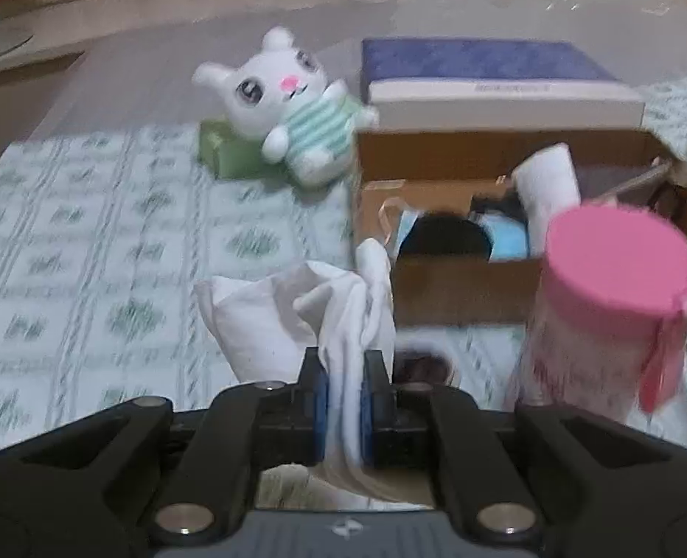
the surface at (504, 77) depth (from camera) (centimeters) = 67
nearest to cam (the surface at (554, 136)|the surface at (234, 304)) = surface at (234, 304)
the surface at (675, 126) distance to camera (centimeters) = 67
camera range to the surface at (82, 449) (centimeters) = 8
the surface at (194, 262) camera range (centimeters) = 48
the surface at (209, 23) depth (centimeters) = 116
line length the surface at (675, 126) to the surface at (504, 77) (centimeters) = 28
